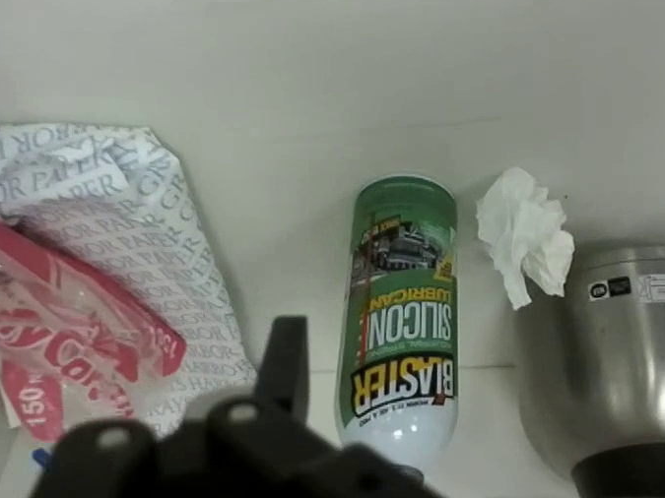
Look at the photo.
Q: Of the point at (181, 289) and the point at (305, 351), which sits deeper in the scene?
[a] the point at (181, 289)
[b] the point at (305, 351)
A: a
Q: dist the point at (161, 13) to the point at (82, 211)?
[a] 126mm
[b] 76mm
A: a
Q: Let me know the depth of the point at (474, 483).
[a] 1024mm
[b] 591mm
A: b
